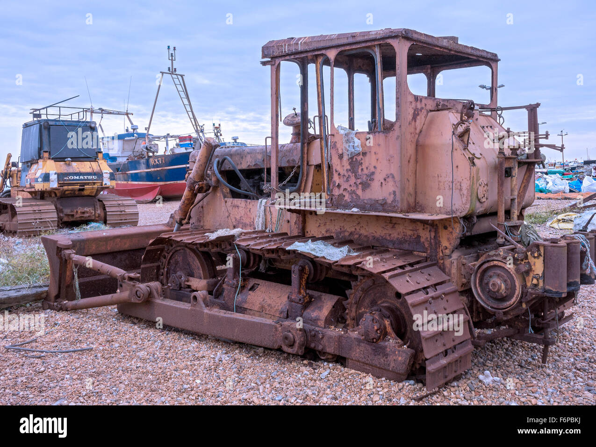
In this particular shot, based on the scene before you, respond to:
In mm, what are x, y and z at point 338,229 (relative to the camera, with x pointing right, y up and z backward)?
(391, -61, -5163)

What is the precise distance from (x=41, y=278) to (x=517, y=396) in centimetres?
607

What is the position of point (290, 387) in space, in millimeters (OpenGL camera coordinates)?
(-63, -1313, -4289)

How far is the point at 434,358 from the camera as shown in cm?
399

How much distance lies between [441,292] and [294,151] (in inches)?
91.7

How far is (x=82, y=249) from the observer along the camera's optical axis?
6772 millimetres

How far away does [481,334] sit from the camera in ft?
14.8

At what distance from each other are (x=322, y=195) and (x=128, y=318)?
3.06 m

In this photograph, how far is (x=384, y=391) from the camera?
4.11 meters

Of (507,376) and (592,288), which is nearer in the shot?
(507,376)

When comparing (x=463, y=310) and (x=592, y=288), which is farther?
(x=592, y=288)

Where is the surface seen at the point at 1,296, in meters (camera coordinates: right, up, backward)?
(-3.55, -0.87, -6.44)

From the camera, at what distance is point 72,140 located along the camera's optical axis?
1409 centimetres

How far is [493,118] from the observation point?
18.1 feet

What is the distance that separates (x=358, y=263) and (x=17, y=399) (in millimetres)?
2879

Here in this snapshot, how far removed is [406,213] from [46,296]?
478 cm

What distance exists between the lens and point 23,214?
12.7 meters

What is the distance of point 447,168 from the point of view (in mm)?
4370

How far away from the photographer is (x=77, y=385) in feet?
14.6

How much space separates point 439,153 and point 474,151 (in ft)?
0.97
